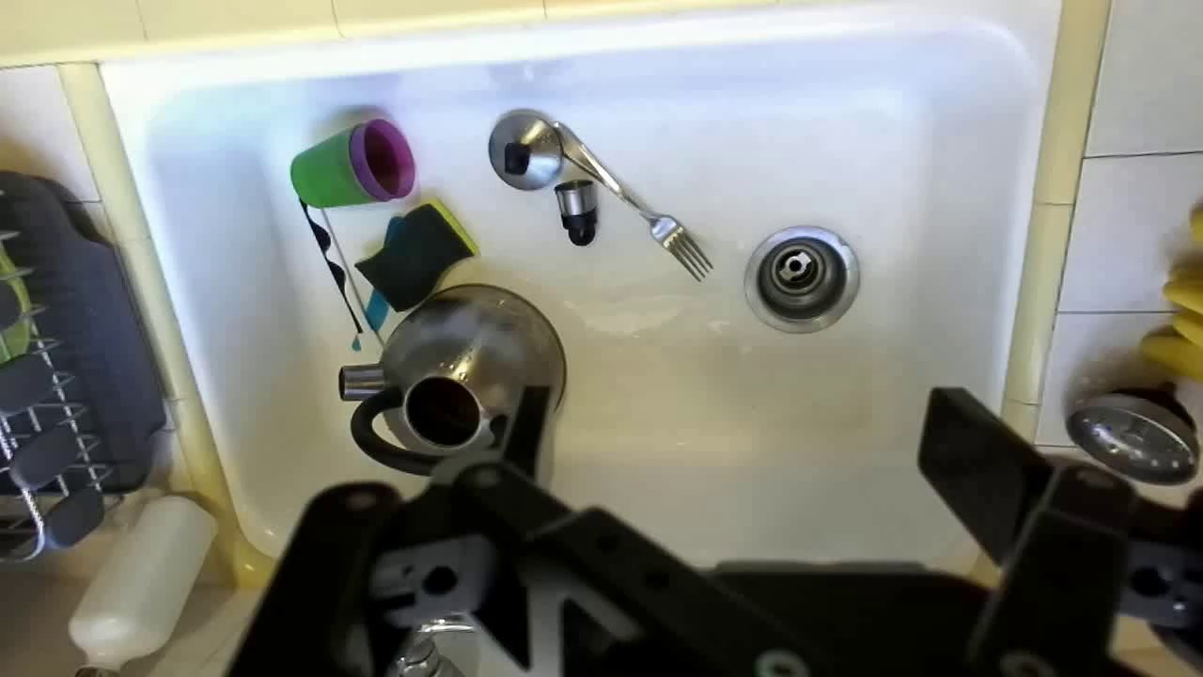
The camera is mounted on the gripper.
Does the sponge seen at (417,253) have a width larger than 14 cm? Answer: No
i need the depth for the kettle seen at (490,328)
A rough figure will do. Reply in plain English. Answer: The camera is separated from the kettle seen at (490,328) by 69 cm.
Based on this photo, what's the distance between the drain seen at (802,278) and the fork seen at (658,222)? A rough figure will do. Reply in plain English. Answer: As the crow flies, the drain seen at (802,278) to the fork seen at (658,222) is 16 cm.
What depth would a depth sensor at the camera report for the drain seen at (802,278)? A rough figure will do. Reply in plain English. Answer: The drain seen at (802,278) lies at roughly 70 cm from the camera.
